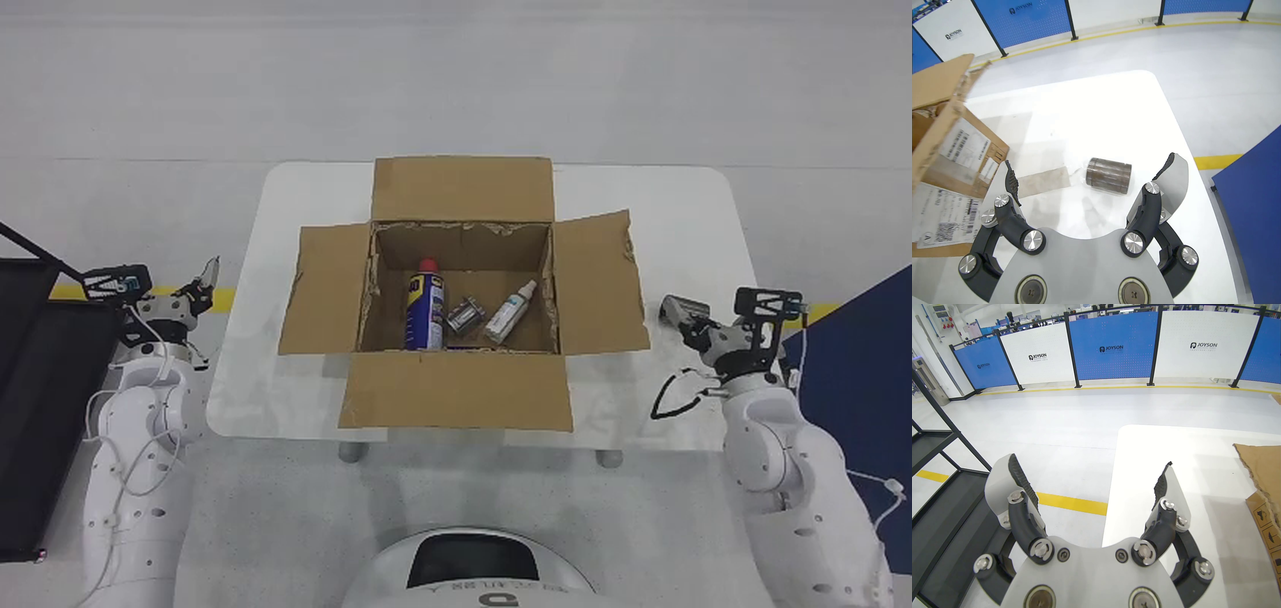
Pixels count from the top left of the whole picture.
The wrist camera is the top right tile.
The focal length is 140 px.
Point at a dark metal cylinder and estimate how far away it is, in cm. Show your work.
Position in the image: (1109, 176)
Opposite edges: (1086, 172), (1129, 179)
Size in the image = √((1129 - 1086)² + (179 - 172)²) = 44 px
Actual size ≈ 7.2 cm
Distance from the camera = focal length × actual size / size in the image = 140 × 7.2 / 44 = 22.9 cm
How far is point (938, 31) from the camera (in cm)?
218.7
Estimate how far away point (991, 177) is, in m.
0.314
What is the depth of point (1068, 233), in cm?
23.8
